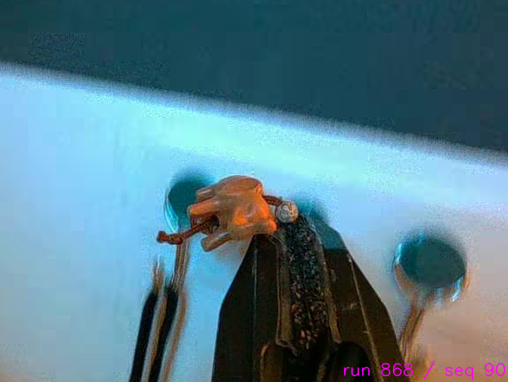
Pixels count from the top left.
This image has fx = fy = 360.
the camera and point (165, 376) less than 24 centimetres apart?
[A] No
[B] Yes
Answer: B
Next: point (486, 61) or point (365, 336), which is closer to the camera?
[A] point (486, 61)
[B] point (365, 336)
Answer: B
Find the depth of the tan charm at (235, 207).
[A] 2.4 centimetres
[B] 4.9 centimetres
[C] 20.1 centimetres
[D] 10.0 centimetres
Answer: D
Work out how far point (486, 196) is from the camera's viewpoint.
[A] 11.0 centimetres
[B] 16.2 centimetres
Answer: A
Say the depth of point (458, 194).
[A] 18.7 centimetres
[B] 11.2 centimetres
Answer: B
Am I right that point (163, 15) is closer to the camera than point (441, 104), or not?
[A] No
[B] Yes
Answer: A
